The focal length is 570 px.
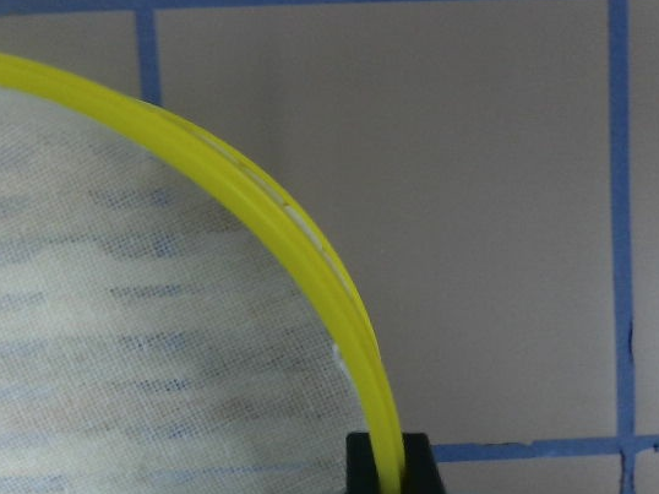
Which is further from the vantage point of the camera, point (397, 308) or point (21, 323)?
point (397, 308)

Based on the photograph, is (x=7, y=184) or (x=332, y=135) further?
(x=332, y=135)

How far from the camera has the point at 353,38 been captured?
0.928ft

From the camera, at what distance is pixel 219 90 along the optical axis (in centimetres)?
28.6

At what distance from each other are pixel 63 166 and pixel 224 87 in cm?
14.4

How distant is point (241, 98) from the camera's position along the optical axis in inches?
11.28

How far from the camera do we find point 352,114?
0.286m

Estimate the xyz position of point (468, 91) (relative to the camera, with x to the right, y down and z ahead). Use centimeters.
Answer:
(7.0, -7.8, 28.4)

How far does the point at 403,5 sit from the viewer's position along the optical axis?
281mm

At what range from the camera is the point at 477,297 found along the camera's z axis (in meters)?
0.291

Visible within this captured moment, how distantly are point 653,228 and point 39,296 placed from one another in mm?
279

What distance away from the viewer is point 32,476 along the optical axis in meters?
0.168

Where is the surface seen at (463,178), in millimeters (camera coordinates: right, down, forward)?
(68, -35, 287)

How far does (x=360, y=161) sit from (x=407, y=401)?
128mm

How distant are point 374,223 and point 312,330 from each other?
0.140m

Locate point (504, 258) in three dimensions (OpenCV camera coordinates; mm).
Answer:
(90, 6, 289)

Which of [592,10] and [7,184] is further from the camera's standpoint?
[592,10]

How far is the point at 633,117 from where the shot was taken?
0.927 ft

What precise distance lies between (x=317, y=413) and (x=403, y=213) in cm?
14.9

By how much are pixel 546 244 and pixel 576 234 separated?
16 millimetres

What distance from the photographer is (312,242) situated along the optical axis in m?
0.132
